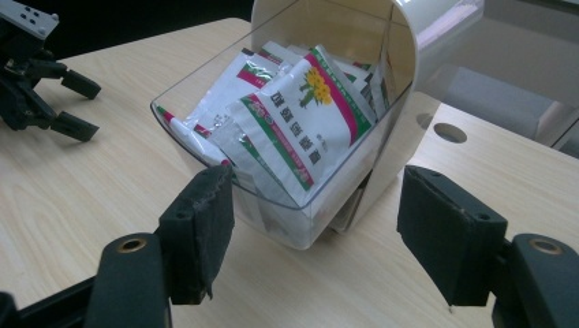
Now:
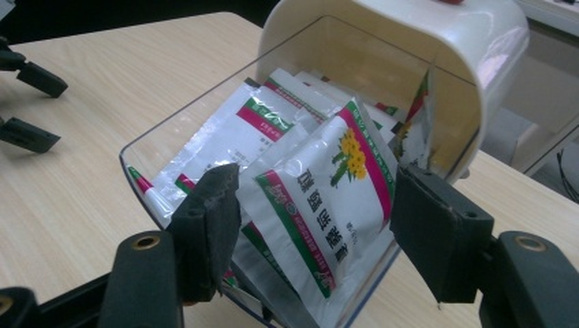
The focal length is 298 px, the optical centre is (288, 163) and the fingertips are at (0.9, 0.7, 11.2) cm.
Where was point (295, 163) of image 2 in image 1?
[269, 88]
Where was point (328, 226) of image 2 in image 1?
[300, 134]
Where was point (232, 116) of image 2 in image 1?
[233, 78]
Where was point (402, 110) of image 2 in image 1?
[373, 64]
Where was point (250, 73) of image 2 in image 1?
[246, 44]
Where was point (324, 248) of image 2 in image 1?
[298, 150]
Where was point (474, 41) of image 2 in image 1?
out of view
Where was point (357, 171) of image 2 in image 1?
[323, 98]
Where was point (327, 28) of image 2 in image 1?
[307, 5]
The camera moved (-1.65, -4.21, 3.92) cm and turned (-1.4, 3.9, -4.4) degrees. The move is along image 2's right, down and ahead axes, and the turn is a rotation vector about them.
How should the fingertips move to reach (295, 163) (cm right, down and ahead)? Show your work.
Same point in image 1: (269, 88)
Lens distortion: small
With the camera's turn undone = (269, 88) rotated by (1.4, -3.9, 4.4) degrees = (255, 78)
Disparity in y = 78 - 163 = -85 px
Pixels from centre = 78 - 163 = -85 px
Depth = (focal length * move down - pixels from centre * move ahead) / disparity = (298 * (-4.21) - (-85) * 3.92) / (-85) = (-1254.58 - (-333.2)) / (-85) = -921.38 / (-85) = 10.8 cm
Right of the camera = (x - centre x) * depth / focal length = (295 - 288) * 10.8 / 298 = 0.3 cm
Down from the camera = (y - centre y) * depth / focal length = (163 - 163) * 10.8 / 298 = 0.0 cm
Offset = (right, down, depth) - fingertips = (0.3, 0.0, 10.8) - (0.9, 0.7, 11.2) = (-0.6, -0.7, -0.4) cm
Between the fingers? yes
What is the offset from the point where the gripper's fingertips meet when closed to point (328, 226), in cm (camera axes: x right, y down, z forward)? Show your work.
Same point in image 1: (300, 134)
Lens distortion: small
With the camera's turn undone = (300, 134) rotated by (1.4, -3.9, 4.4) degrees = (282, 127)
Disparity in y = 127 - 226 = -99 px
Pixels from centre = 127 - 163 = -36 px
Depth = (focal length * move down - pixels from centre * move ahead) / disparity = (298 * (-4.21) - (-36) * 3.92) / (-99) = (-1254.58 - (-141.12)) / (-99) = -1113.46 / (-99) = 11.2 cm
Right of the camera = (x - centre x) * depth / focal length = (328 - 288) * 11.2 / 298 = 1.5 cm
Down from the camera = (y - centre y) * depth / focal length = (226 - 163) * 11.2 / 298 = 2.4 cm
Offset = (right, down, depth) - fingertips = (1.5, 2.4, 11.2) - (0.9, 0.7, 11.2) = (0.6, 1.7, 0.0) cm
Between the fingers? maybe
